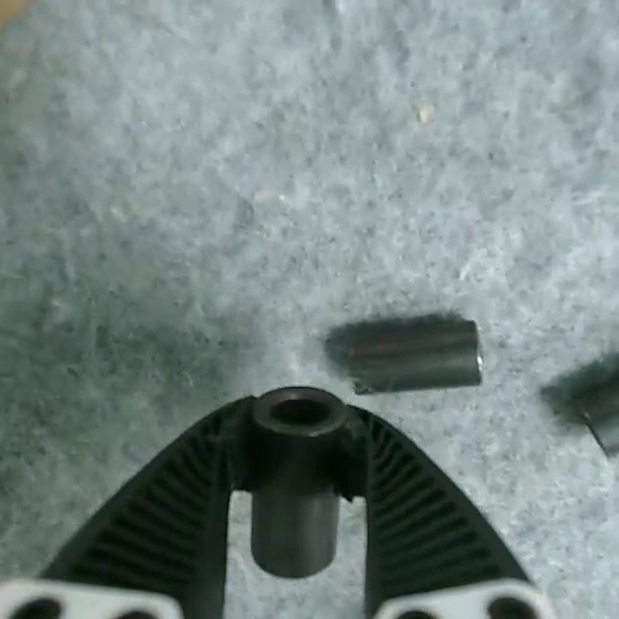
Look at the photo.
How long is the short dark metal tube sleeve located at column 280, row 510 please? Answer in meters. 0.037 meters
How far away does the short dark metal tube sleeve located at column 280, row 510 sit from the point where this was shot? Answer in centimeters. 11.1 centimeters
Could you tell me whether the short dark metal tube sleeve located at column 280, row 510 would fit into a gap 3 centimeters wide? yes
